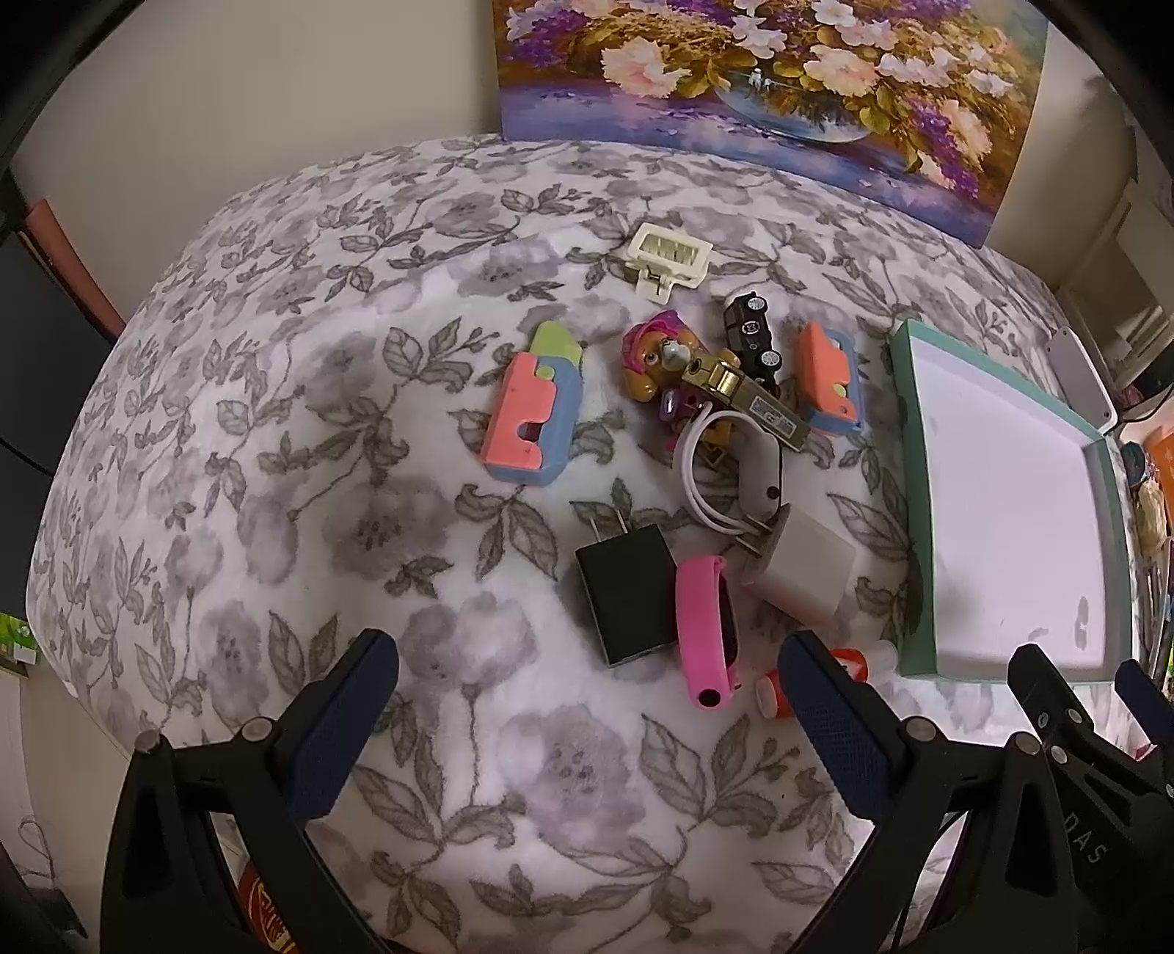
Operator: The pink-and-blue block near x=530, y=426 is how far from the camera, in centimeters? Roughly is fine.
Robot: It's roughly 22 cm from the lens.
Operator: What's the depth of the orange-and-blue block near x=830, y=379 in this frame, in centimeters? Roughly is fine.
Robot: Depth: 22 cm.
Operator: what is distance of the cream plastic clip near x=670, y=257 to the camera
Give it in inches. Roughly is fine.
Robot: I'd say 10 in.
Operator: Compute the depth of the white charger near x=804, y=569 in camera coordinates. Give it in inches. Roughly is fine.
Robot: I'd estimate 7 in.
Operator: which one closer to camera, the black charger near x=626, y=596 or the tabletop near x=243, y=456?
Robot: The black charger is the nearer one.
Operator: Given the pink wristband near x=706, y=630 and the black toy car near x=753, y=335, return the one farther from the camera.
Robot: I think the black toy car.
